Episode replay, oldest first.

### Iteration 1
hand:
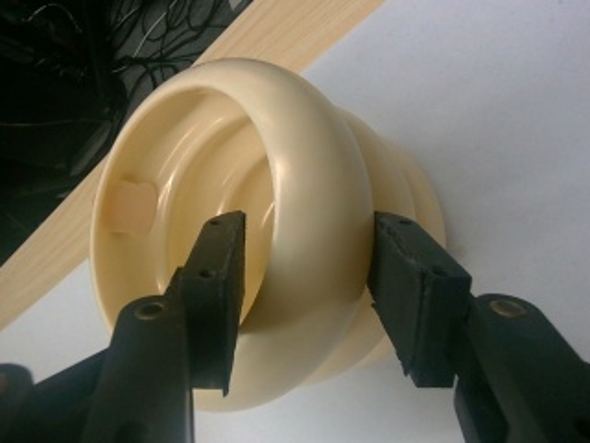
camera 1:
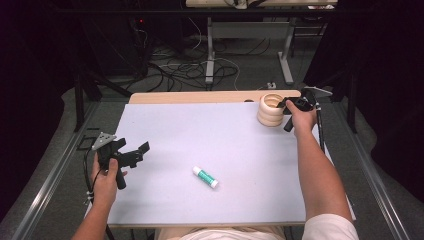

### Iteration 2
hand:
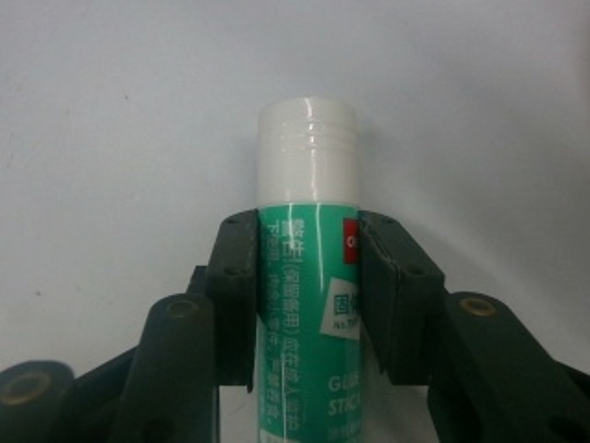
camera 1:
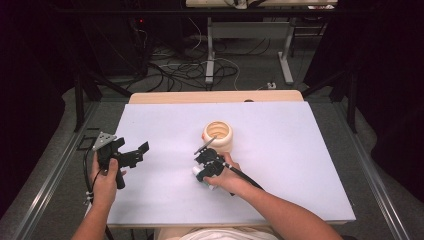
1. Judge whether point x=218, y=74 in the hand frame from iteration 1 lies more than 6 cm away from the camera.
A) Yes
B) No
A
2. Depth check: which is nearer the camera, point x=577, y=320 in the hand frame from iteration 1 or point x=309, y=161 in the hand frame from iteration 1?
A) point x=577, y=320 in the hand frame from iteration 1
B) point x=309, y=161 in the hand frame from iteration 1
B
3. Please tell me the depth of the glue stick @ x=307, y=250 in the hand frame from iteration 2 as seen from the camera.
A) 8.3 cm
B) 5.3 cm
A
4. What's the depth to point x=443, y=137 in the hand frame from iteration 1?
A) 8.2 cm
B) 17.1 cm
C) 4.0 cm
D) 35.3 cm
B
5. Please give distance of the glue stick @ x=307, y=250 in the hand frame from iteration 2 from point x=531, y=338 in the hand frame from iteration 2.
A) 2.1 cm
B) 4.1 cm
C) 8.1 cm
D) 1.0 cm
B
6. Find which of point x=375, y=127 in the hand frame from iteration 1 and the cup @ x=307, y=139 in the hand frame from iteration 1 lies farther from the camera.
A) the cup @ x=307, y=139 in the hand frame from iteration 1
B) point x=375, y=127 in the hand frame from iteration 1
B
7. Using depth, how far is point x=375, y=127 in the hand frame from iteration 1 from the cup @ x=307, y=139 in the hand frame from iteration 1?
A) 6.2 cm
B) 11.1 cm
B
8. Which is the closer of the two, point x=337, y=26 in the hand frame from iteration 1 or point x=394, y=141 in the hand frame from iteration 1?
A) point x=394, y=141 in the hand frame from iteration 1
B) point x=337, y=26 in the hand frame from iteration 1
A
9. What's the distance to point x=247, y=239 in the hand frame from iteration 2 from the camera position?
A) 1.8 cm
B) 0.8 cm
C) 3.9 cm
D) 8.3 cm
D
